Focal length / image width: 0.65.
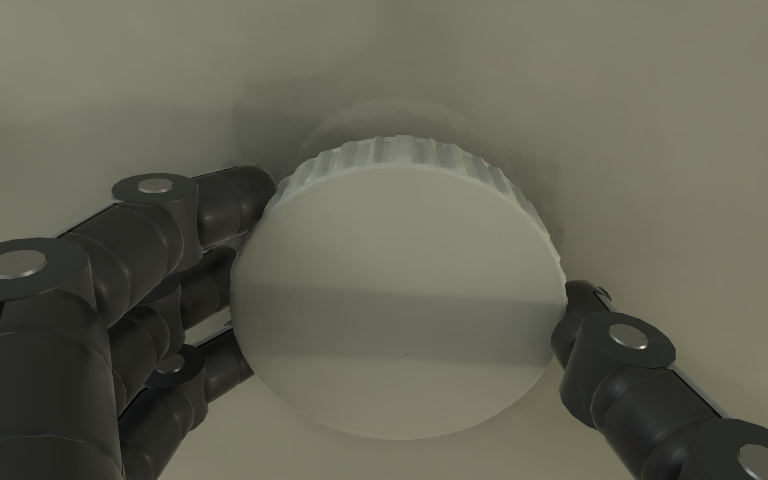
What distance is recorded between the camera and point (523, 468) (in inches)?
7.64

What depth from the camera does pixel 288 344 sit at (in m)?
0.13

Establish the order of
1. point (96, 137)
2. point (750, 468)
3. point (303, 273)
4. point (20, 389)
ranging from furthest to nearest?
point (96, 137) → point (303, 273) → point (750, 468) → point (20, 389)

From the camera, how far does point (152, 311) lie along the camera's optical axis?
106mm

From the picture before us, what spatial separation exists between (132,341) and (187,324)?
2.0 cm

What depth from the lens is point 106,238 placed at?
8.2cm

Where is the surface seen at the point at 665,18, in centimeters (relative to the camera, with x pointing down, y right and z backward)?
(-5.3, 6.7, -12.1)

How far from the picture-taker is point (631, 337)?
0.11 m

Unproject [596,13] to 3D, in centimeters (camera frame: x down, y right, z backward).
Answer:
(-5.4, 5.1, -12.1)

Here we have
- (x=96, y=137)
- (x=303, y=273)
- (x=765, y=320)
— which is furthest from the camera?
(x=765, y=320)

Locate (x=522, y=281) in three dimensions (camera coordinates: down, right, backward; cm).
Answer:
(1.0, 3.2, -11.7)

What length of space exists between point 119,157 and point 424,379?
0.339 feet

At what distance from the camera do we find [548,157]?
13.7 cm

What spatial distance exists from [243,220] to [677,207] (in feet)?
0.39

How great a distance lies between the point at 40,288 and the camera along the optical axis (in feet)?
0.22

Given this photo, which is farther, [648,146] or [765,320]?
[765,320]

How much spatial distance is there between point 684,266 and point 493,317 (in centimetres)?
7.1

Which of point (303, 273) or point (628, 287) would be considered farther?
point (628, 287)

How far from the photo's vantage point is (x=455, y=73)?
0.420 feet

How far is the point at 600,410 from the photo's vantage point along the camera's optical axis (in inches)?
4.04

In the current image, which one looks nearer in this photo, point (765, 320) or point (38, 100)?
point (38, 100)

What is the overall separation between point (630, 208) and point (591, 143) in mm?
24
